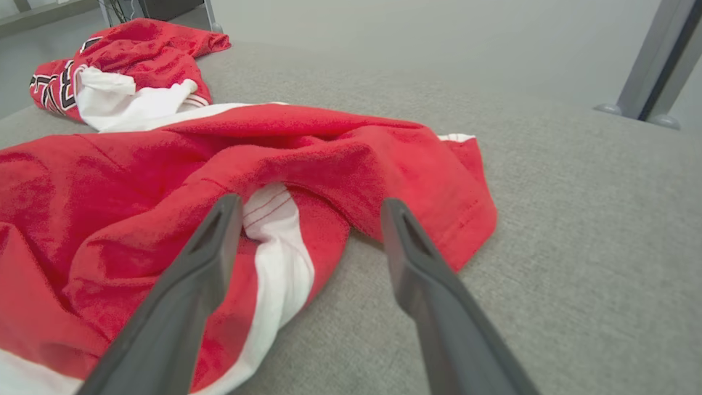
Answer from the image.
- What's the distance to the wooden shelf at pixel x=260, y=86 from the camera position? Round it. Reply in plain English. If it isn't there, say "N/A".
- N/A
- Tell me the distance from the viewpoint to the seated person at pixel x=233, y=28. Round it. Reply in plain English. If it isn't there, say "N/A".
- N/A
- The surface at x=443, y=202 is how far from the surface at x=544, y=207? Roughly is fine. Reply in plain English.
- Taking depth into account, the surface at x=544, y=207 and the surface at x=443, y=202 are 71 millimetres apart.
